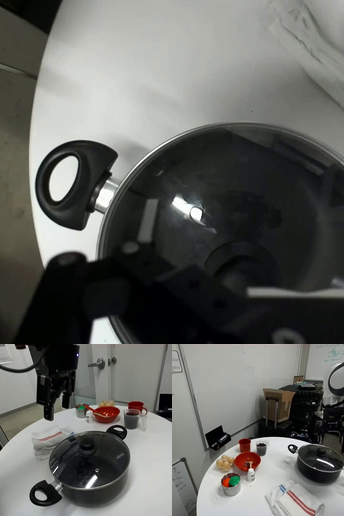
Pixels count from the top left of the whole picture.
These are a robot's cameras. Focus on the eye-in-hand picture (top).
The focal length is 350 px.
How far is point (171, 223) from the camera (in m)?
0.29
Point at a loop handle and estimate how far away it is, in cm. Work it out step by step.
Location: (91, 174)
Opposite edges: (52, 220), (88, 140)
Size in pixels = sqrt((88 - 52)^2 + (220 - 140)^2) = 88 px
Actual size ≈ 7.8 cm
Distance from the camera = focal length * actual size / size in pixels = 350 * 7.8 / 88 = 31.0 cm
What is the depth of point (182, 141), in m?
0.29
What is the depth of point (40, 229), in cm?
42.2
